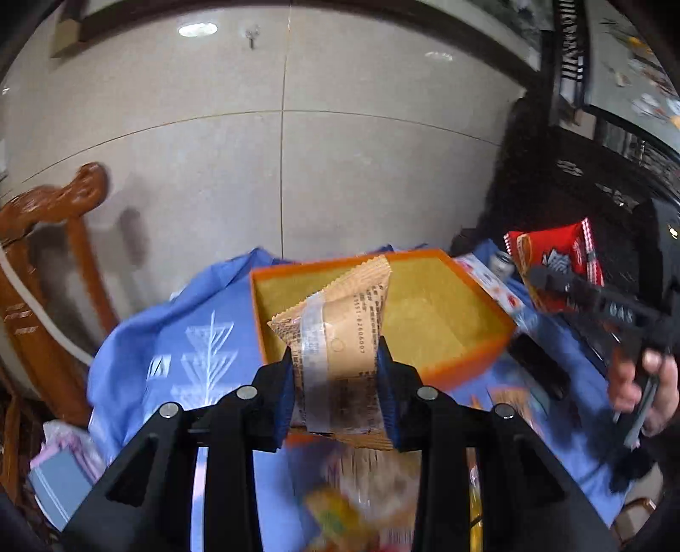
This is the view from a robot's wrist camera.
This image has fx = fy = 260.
dist the surface at (270,304) to the surface at (259,119)	297 millimeters
dist the surface at (321,474) to the surface at (268,73)	557 millimeters
dist the surface at (497,323) to the surface at (530,195)	395 millimeters
farther item, the surface at (321,474) vs the surface at (268,73)	The surface at (268,73)
greater camera distance (the surface at (530,195), the surface at (192,336))	The surface at (530,195)
the surface at (270,304) depth from viewpoint	399 millimeters
the surface at (497,323) distance from lens	339 millimeters
distance from camera to the surface at (259,119)	347 millimeters
